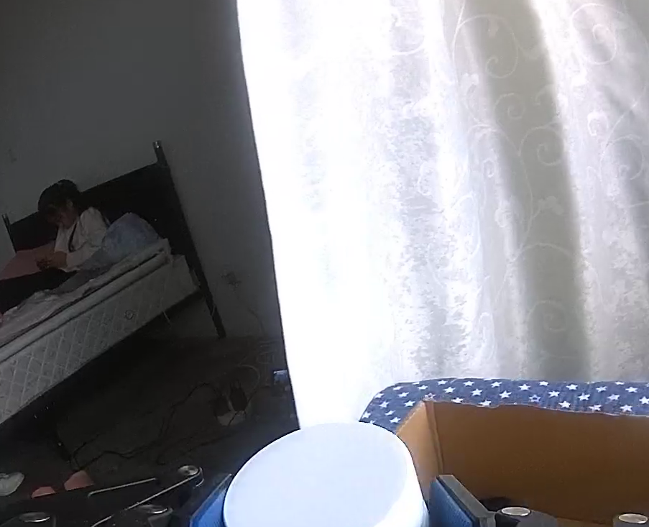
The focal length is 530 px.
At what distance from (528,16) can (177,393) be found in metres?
1.72

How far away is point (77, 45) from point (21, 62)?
52.0cm

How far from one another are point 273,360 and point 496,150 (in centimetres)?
132.9

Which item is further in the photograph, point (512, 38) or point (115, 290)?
point (115, 290)

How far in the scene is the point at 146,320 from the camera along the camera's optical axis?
83.87 inches

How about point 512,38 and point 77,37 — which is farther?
point 77,37

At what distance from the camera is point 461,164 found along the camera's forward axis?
0.70m

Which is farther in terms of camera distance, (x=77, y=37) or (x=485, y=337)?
(x=77, y=37)

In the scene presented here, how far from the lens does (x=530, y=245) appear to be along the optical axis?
976 mm

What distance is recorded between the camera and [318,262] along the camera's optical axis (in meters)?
0.59

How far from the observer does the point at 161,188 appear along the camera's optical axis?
90.51 inches

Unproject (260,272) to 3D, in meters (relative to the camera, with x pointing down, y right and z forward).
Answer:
(0.034, -0.266, 2.241)

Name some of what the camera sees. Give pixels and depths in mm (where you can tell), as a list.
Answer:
- person [66,241]: 2479 mm
- open cardboard box [596,442]: 351 mm
- cream curtain [482,154]
- white lid [326,507]: 97 mm

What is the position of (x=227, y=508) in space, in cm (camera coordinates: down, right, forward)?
(5.0, -2.1, 10.2)

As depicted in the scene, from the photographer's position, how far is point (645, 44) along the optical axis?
2.855ft

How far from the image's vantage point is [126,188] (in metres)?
2.40

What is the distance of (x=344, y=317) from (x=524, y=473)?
0.949 ft

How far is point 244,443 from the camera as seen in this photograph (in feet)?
4.96
